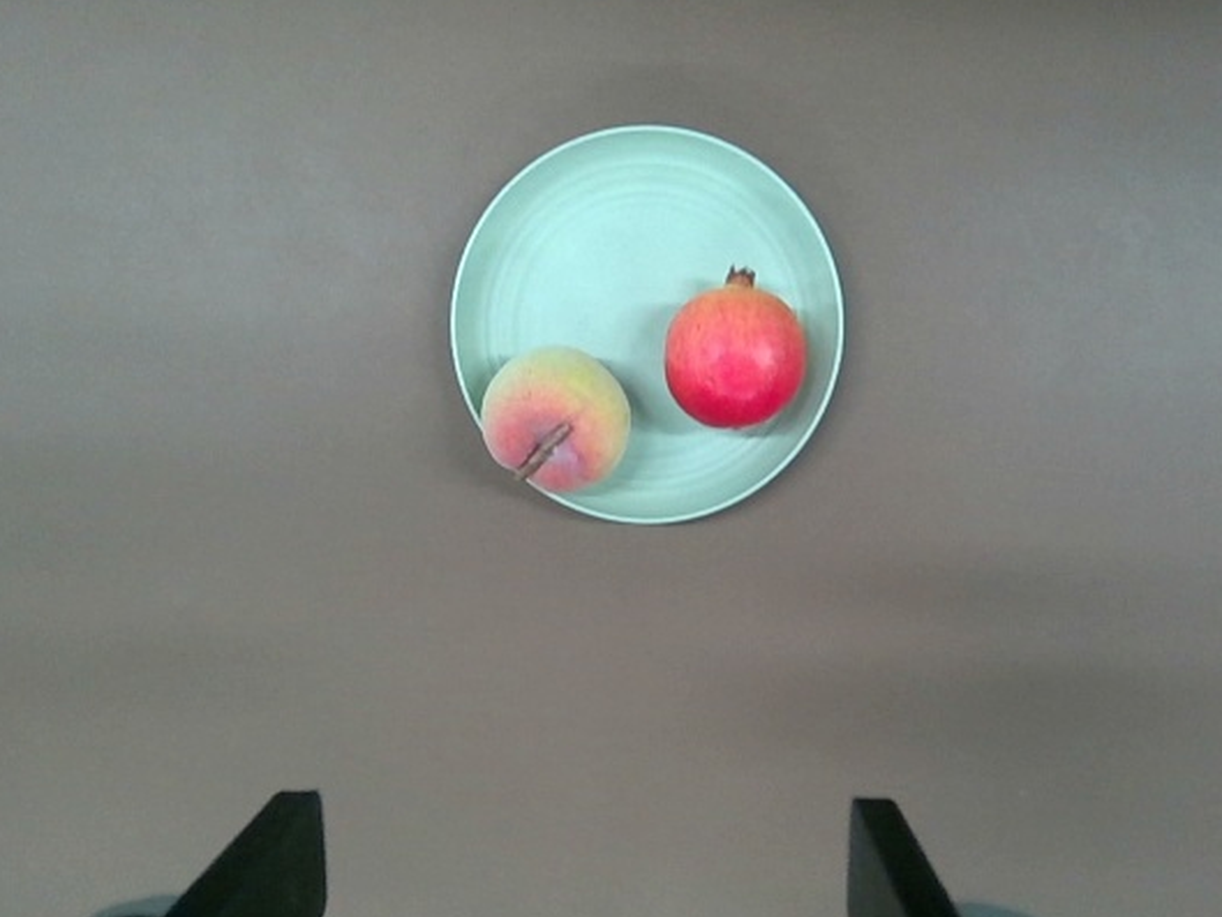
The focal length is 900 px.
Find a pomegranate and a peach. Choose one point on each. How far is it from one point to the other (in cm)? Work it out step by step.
Pomegranate: at (733, 343), depth ~ 46.1 cm
Peach: at (553, 412), depth ~ 47.2 cm
Difference in the image plane ~ 10.0 cm
Depth difference = 47.2 - 46.1 = 1.1 cm
Distance = sqrt(difference in the image plane**2 + depth difference**2) = sqrt(10.0**2 + 1.1**2) = 10.1 cm
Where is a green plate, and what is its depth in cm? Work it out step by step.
Position in the image: (631, 220)
Edge pixels: (516, 179), (784, 466)
Apparent size = sqrt((784 - 516)**2 + (466 - 179)**2) = 393 px
Actual size ~ 22.6 cm
Distance = focal length * actual size / apparent size = 900 * 22.6 / 393 = 51.8 cm
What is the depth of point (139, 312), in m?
0.537
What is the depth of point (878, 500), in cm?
55.2
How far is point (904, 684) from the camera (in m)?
0.566
